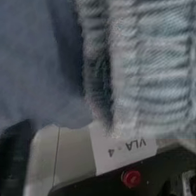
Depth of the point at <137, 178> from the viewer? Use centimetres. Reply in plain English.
Measured from the camera, the point at <137, 178> is 60.5 centimetres away.

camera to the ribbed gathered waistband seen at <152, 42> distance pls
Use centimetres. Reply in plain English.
Along the camera's viewing axis, the ribbed gathered waistband seen at <152, 42> is 16.3 centimetres out.

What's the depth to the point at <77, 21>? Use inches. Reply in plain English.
In camera coordinates, the point at <77, 21> has a depth of 7.7 inches.

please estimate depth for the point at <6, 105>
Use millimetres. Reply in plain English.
In this image, the depth of the point at <6, 105> is roughly 203 millimetres.

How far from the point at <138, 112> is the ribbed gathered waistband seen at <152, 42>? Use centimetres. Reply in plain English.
The 3D distance between the ribbed gathered waistband seen at <152, 42> and the point at <138, 112> comes to 2.8 centimetres.

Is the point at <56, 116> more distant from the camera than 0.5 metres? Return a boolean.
false

